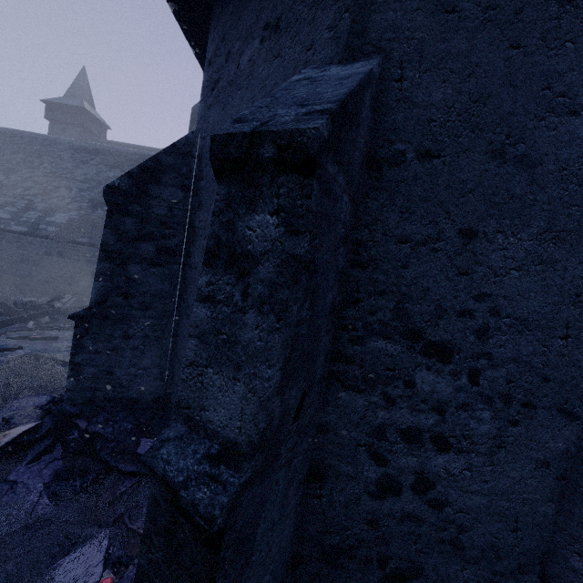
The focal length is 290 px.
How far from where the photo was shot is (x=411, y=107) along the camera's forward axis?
7.59ft

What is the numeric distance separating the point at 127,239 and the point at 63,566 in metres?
3.77

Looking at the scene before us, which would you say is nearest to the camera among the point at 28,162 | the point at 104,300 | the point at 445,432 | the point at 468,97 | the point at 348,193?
the point at 348,193

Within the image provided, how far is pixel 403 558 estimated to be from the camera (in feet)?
8.70

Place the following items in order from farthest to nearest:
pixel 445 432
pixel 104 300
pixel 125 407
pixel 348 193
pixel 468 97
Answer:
1. pixel 125 407
2. pixel 104 300
3. pixel 445 432
4. pixel 468 97
5. pixel 348 193

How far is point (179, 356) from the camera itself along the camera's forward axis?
15.1ft

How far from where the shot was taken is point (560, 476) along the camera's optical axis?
2568mm

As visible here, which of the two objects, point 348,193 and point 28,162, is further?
point 28,162

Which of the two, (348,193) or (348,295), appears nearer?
(348,193)

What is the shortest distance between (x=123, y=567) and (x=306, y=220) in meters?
3.95

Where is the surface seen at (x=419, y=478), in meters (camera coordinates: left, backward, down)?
(-1.13, -2.58, 1.66)

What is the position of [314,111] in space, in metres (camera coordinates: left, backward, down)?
(-0.12, -1.55, -0.96)

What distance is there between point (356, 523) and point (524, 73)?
4.01 meters

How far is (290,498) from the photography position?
2.25 m

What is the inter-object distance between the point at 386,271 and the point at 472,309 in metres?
0.79

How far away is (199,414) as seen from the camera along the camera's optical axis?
1716 mm

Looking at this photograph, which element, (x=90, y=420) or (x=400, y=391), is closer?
(x=400, y=391)

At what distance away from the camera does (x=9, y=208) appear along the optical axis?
1405 centimetres

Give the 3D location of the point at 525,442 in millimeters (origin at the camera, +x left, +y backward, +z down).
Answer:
(-2040, -2545, 1316)

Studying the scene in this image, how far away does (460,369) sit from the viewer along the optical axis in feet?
8.18

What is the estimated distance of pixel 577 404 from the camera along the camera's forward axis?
8.23 ft

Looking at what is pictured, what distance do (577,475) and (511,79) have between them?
3.35 metres

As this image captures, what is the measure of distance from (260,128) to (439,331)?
2.07 m
